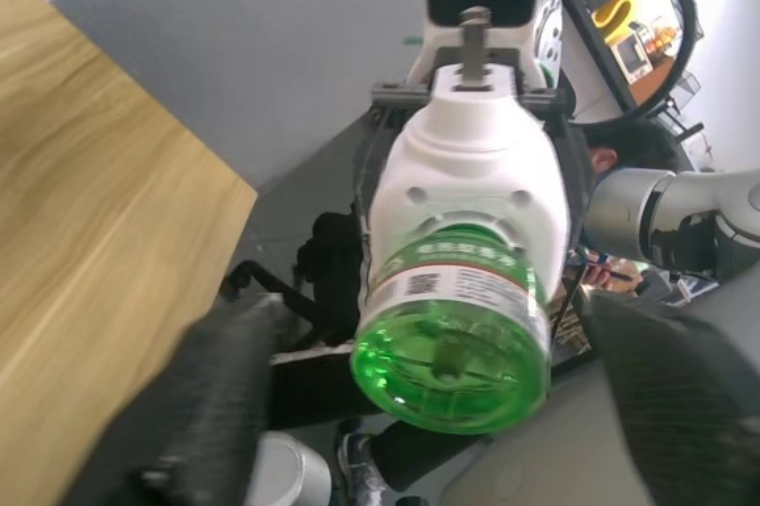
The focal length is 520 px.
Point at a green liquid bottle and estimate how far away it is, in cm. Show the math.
Pixel: (459, 376)
Edges: (451, 228), (451, 433)
Apparent size = 433 − 228 = 205 px
Physical size ≈ 4.4 cm
Depth = focal length × physical size / apparent size = 520 × 4.4 / 205 = 11.2 cm
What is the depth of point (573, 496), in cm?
24.0
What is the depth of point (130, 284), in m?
0.377
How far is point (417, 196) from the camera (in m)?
0.124
